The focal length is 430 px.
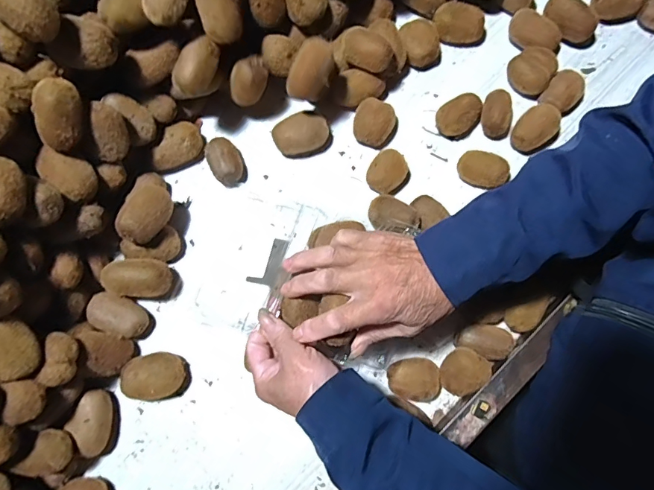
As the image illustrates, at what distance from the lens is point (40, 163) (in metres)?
0.45

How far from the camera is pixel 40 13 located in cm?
37.4

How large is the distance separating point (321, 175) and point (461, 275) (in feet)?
0.82

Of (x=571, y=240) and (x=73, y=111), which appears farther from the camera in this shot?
(x=73, y=111)

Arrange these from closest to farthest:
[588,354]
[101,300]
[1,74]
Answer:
[588,354]
[1,74]
[101,300]

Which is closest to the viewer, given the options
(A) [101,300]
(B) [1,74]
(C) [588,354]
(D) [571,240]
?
(C) [588,354]

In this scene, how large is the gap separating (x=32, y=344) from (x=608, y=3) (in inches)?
31.39

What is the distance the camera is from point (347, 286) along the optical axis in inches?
15.01

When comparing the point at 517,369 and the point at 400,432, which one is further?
the point at 517,369

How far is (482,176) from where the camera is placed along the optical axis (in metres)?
0.52

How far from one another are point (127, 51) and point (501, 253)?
1.463 ft

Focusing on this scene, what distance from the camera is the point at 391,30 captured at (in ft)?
1.79

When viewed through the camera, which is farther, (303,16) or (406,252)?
(303,16)

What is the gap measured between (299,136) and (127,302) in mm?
284

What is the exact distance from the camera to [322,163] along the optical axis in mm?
554

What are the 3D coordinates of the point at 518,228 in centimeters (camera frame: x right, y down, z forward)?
(15.6, -1.3, 34.7)

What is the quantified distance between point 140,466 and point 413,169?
0.48 meters

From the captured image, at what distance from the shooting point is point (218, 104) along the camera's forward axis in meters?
0.57

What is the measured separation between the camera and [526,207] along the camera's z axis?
35.5 cm

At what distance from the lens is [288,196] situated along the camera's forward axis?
543 mm

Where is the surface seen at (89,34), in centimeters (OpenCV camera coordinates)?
(-23.2, -20.6, 41.6)

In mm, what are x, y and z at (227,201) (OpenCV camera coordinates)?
(-126, -56, 543)

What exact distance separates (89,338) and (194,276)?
129mm
